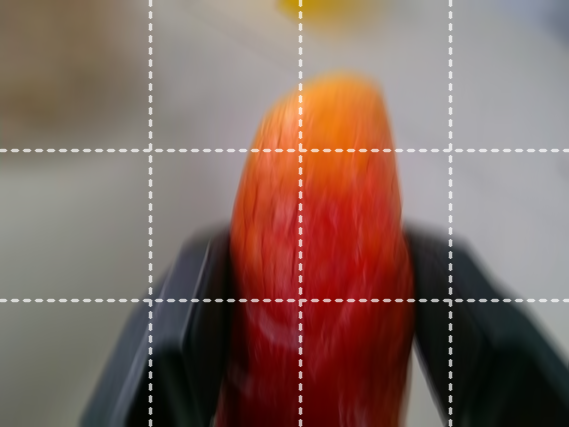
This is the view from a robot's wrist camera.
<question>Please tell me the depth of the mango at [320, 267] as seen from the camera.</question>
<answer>0.069 m</answer>
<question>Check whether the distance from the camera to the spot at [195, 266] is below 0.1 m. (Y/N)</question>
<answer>Y</answer>
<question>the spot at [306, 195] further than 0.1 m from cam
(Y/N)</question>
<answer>N</answer>
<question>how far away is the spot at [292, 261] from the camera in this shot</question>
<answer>0.070 m</answer>
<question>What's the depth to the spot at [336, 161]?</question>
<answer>0.077 m</answer>
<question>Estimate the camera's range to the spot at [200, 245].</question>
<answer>0.074 m</answer>
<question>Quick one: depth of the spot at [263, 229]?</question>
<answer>0.075 m</answer>
